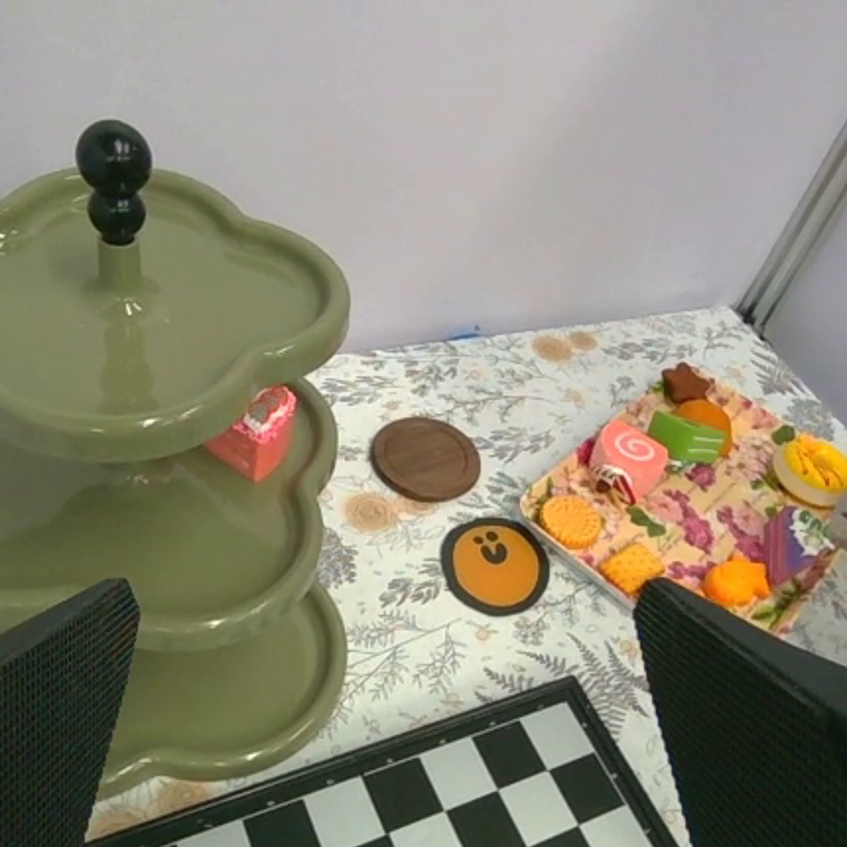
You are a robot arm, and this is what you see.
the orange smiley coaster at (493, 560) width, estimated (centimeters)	8
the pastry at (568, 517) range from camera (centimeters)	66
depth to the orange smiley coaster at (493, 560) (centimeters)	63
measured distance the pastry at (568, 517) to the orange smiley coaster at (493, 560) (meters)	0.07
